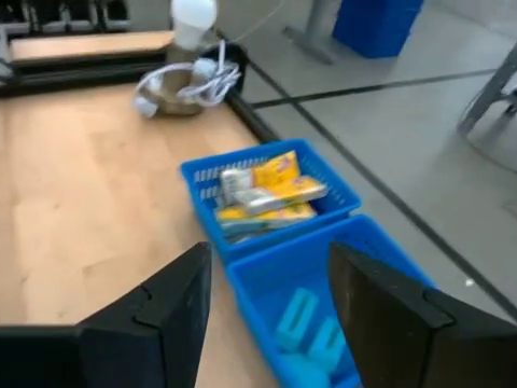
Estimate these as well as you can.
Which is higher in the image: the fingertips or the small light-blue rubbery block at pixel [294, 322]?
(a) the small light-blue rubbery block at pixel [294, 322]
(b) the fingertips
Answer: (b)
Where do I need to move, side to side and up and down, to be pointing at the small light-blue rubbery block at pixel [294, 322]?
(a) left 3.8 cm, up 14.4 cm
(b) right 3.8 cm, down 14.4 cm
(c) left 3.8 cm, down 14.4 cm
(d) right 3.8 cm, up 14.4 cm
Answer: (b)
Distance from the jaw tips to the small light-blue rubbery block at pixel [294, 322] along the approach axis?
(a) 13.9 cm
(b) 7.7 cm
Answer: (a)
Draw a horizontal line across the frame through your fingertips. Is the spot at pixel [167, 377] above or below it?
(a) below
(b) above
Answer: (a)
